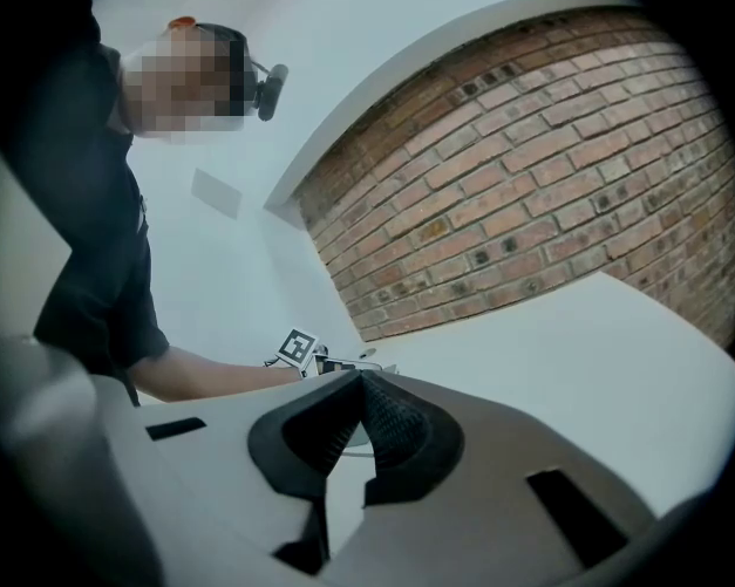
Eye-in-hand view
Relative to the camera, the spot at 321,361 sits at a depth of 0.298 metres.
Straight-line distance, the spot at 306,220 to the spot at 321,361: 0.597 metres.
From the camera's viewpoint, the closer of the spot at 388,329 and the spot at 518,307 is the spot at 518,307.
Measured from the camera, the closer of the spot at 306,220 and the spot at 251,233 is the spot at 251,233.
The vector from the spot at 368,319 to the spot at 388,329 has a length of 0.086 metres.
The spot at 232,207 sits 0.578 metres from the camera.
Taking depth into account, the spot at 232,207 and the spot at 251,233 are 0.163 metres apart.
